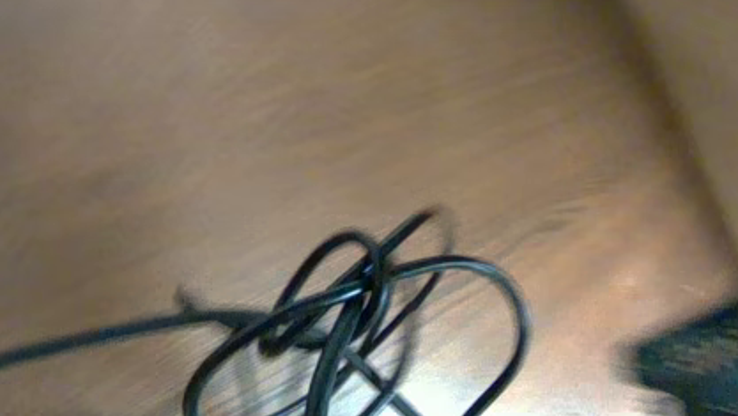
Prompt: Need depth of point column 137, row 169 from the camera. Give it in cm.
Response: 27.9

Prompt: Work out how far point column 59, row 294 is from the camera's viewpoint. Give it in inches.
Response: 9.4

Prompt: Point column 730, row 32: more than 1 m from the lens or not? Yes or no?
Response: no

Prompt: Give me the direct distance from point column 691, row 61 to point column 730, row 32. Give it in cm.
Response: 5.2

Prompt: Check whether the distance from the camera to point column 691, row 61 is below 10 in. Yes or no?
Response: no

